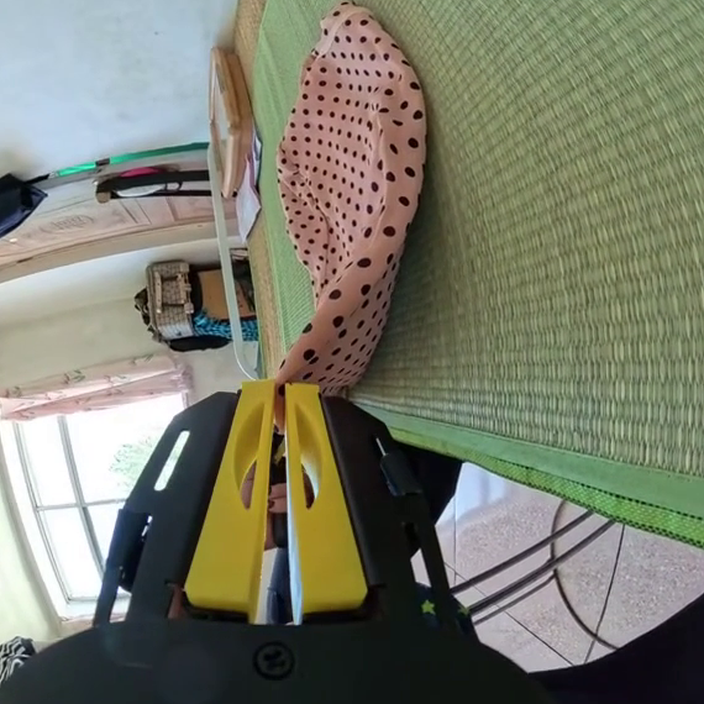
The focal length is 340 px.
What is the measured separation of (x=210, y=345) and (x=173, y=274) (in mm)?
726

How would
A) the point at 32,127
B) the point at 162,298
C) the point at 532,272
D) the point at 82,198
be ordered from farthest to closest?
the point at 162,298 → the point at 82,198 → the point at 32,127 → the point at 532,272

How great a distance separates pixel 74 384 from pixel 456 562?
10.561ft

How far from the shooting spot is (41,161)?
884 mm

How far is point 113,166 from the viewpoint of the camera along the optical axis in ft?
3.627

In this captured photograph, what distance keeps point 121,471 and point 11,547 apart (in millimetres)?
1578

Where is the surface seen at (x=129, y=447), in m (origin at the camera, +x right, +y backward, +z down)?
(-2.094, -2.718, 0.884)

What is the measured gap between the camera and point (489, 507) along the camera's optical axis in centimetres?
108.3

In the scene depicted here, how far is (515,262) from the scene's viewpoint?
188 millimetres

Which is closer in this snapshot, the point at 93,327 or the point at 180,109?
the point at 180,109

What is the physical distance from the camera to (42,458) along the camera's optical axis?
2.423 meters

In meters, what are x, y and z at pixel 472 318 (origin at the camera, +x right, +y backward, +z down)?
(0.080, -0.226, -0.023)

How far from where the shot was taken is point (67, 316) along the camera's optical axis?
2.472 m

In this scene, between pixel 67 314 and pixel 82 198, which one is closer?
pixel 82 198

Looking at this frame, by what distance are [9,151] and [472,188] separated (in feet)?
5.047

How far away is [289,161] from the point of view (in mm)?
417

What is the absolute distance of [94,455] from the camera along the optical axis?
2.605 metres

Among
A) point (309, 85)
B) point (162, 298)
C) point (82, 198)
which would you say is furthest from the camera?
point (162, 298)

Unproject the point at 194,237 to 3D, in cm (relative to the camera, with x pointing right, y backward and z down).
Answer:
(-100.1, -206.4, -78.1)

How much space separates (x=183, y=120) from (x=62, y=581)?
4517 millimetres

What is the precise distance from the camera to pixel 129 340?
2.668 m

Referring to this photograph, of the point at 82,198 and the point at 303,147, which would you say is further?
the point at 82,198

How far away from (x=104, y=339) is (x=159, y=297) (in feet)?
3.225
